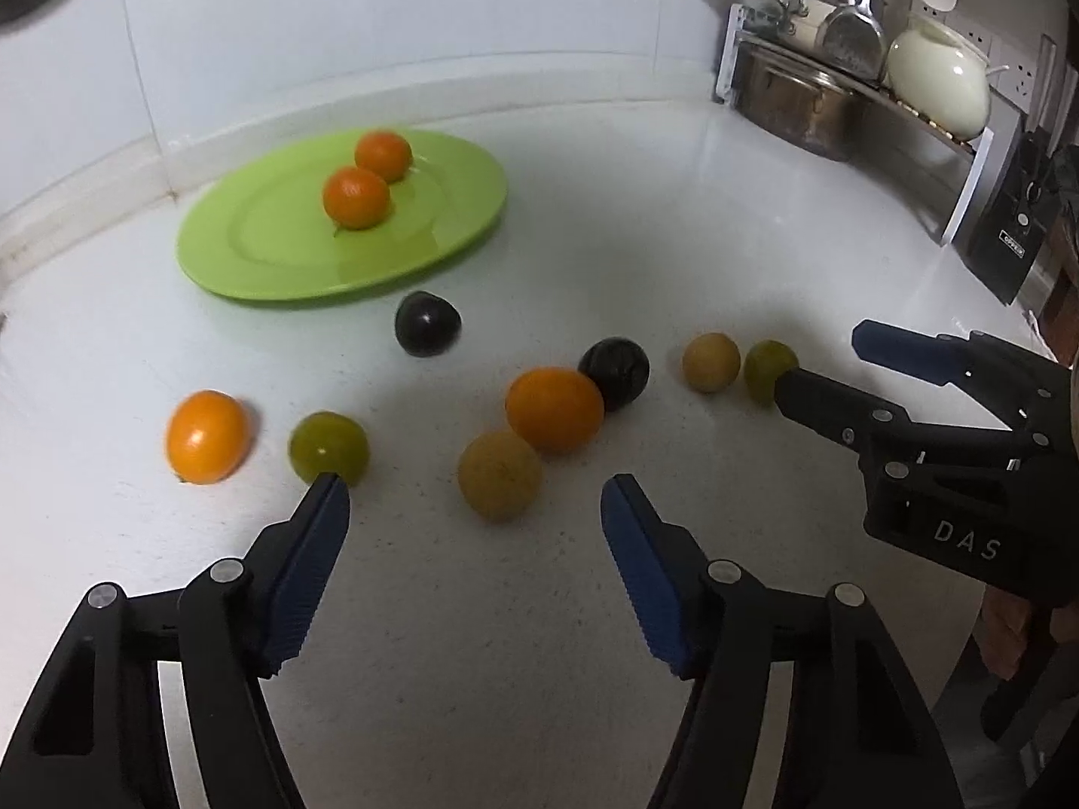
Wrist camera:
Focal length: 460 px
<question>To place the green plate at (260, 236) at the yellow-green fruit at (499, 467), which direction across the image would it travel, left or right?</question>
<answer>Right</answer>
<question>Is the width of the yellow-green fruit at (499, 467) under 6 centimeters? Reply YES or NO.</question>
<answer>YES</answer>
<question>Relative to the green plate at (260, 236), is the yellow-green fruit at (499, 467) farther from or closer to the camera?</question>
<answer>Closer</answer>
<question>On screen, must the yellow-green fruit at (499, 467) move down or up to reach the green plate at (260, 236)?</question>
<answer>Up</answer>
